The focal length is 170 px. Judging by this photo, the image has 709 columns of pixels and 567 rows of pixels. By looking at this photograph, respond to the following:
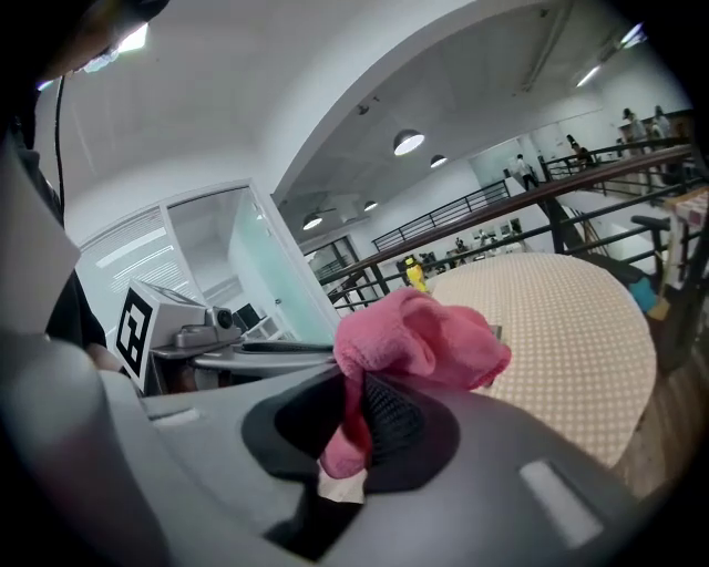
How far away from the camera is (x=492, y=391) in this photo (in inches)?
10.63

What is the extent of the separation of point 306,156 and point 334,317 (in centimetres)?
184.8

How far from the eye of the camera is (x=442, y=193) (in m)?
5.443

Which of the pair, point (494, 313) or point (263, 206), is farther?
point (263, 206)

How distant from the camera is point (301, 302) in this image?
82.88 inches

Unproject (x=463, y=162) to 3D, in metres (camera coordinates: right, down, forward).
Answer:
(3.816, -4.334, 4.544)

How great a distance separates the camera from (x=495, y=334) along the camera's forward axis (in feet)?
0.934

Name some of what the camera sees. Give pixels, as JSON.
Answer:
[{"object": "cloth", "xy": [427, 340]}]

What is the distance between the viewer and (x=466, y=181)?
4.809m

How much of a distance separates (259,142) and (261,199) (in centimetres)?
82.9

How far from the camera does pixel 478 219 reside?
870 mm

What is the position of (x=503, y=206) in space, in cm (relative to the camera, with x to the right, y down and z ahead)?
(87.2, -46.1, 74.6)

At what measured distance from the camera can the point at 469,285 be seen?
0.689 m

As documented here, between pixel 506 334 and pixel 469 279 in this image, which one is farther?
pixel 469 279

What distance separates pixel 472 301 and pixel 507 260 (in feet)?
1.158

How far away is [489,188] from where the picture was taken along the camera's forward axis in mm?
4737

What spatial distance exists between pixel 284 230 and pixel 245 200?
0.650 m

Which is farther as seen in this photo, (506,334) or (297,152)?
(297,152)
